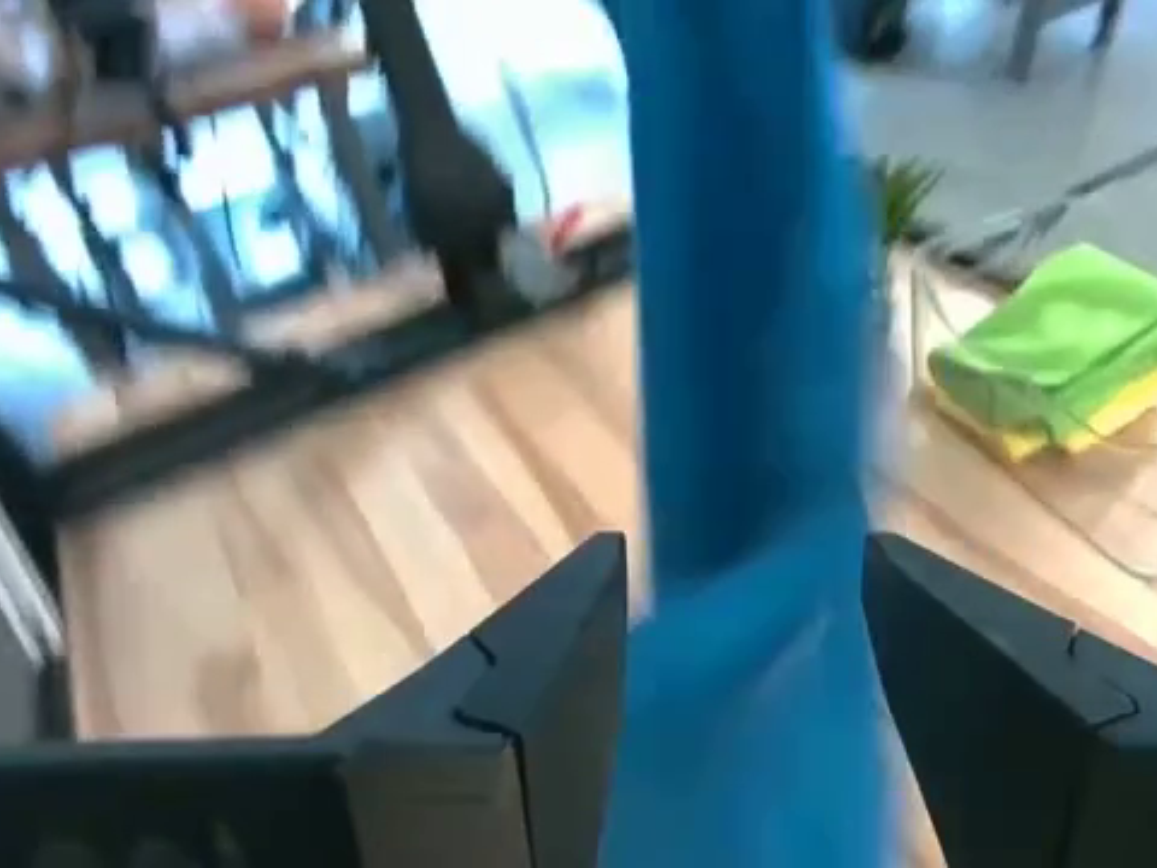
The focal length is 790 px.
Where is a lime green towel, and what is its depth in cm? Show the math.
Location: (1093, 324)
Edge pixels: (967, 411), (1156, 277)
Apparent span = √((1156 − 967)² + (411 − 277)²) = 232 px
Actual span ≈ 15.3 cm
Distance from the camera = focal length × actual span ÷ apparent span = 790 × 15.3 ÷ 232 = 52.1 cm
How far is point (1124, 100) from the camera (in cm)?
301.0
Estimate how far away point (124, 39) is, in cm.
122.2
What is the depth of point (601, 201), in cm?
85.1
